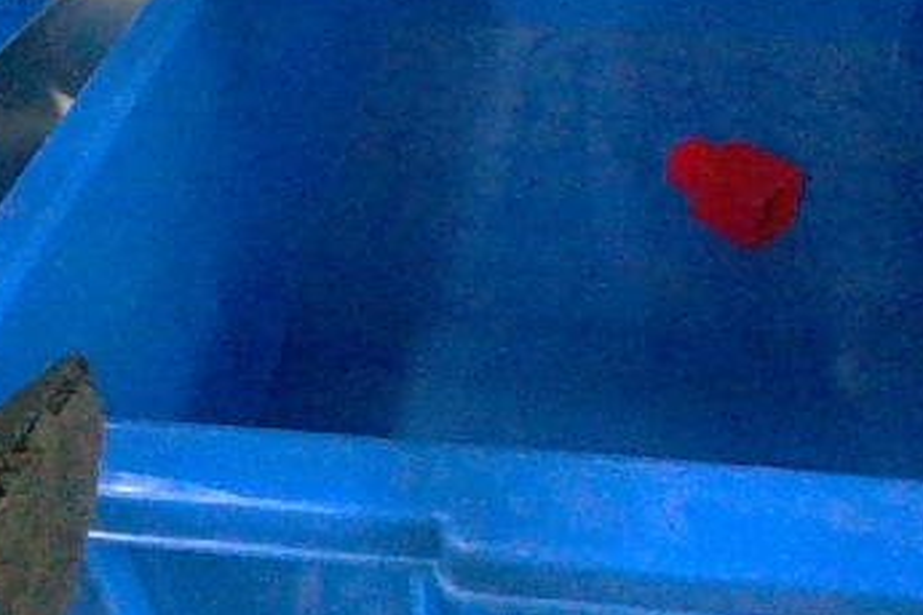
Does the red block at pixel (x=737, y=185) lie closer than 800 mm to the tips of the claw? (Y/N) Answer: Y.
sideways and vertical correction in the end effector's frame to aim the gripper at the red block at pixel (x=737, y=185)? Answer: 117 mm right, then 186 mm down.
